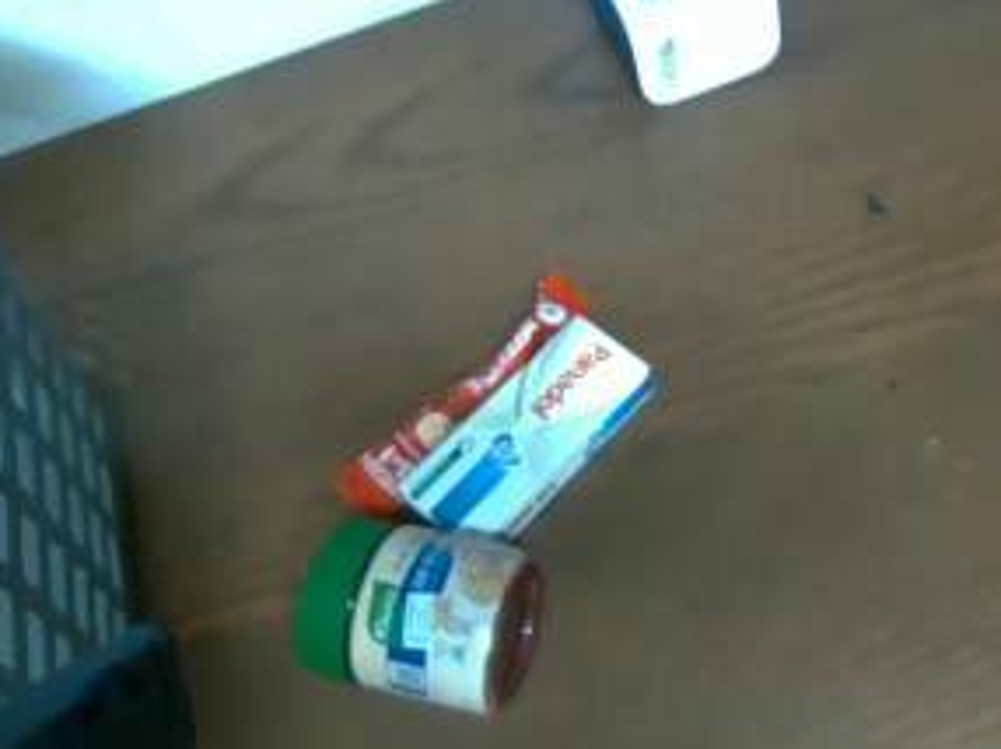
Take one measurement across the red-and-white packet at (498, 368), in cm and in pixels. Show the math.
Physical span ≈ 15.3 cm
Edge pixels: (354, 505), (580, 291)
Apparent span = sqrt((580 - 354)^2 + (505 - 291)^2) = 311 px
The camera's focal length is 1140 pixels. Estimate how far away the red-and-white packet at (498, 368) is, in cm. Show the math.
Distance from the camera = focal length * physical span / apparent span = 1140 * 15.3 / 311 = 56.1 cm
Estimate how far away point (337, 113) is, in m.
0.687
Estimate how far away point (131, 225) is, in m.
0.654
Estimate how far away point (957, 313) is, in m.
0.576
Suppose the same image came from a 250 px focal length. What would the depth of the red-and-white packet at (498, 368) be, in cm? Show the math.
Distance from the camera = focal length * physical span / apparent span = 250 * 15.3 / 311 = 12.3 cm
